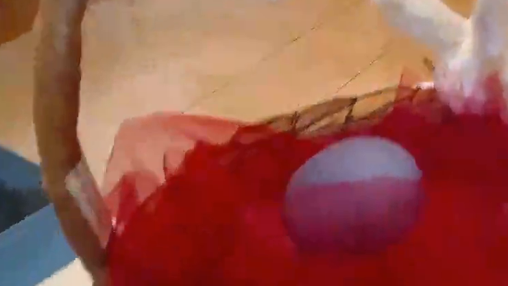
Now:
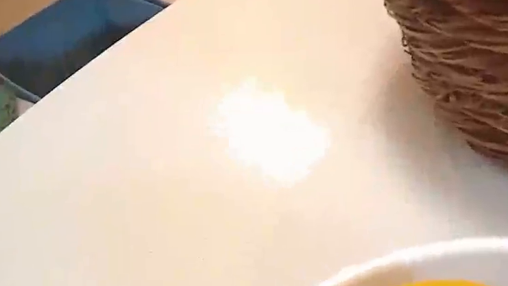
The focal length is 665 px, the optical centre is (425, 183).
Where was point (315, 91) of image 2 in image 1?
out of view
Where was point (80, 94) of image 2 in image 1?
out of view
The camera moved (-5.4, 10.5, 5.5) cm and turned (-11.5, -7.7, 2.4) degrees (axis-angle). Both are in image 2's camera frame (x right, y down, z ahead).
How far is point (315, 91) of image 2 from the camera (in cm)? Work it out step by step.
In image 1: out of view, so can't triangulate
Depth by eye: about 29.9 cm
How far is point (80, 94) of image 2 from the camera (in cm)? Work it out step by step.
In image 1: out of view, so can't triangulate
Depth by eye: about 32.2 cm
